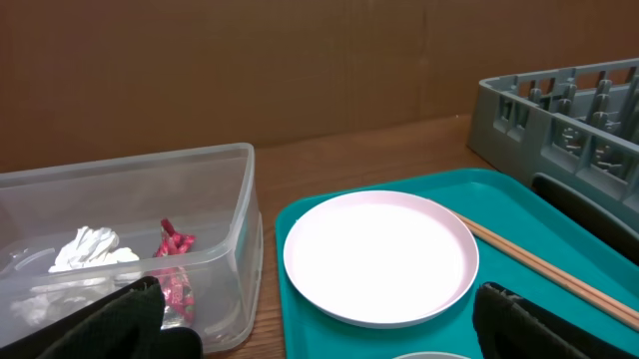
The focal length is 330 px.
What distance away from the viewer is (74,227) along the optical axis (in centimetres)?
39.0

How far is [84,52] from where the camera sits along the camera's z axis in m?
0.498

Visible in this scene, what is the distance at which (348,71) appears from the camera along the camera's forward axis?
0.577 metres

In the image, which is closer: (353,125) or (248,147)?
(248,147)

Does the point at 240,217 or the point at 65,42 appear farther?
the point at 65,42

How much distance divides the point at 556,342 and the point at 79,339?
0.310ft

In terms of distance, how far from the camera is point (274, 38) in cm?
53.0

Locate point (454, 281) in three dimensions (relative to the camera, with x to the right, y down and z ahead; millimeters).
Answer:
(121, 91, 290)

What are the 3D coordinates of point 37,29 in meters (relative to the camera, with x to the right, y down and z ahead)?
(-0.418, -0.223, 0.475)

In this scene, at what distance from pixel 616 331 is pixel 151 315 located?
1.058ft

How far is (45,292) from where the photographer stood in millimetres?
209

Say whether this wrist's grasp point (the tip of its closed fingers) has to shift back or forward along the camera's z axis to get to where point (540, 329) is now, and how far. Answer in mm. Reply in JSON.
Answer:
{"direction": "back", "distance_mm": 27}

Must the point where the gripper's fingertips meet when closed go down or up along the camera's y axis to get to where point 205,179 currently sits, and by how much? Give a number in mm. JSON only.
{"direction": "up", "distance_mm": 35}

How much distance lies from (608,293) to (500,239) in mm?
91

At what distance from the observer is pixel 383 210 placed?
38.9 cm

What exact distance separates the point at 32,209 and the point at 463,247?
18.85 inches

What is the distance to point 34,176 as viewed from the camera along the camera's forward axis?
0.357 m

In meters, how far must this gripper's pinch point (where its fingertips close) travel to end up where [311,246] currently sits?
0.254

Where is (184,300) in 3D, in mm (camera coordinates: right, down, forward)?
(-97, 86, 229)

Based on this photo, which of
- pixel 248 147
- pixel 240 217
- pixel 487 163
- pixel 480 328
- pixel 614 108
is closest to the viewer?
pixel 480 328

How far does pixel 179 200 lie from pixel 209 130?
23.5 centimetres

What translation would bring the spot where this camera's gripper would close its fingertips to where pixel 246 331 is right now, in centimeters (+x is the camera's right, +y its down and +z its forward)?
(-6.1, 9.3, 17.4)

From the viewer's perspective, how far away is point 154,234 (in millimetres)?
400

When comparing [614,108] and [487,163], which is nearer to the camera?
[487,163]

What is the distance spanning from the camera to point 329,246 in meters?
0.351

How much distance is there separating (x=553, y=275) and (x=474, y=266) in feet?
0.235

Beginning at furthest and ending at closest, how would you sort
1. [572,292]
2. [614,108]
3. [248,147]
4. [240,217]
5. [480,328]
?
[614,108]
[248,147]
[572,292]
[240,217]
[480,328]
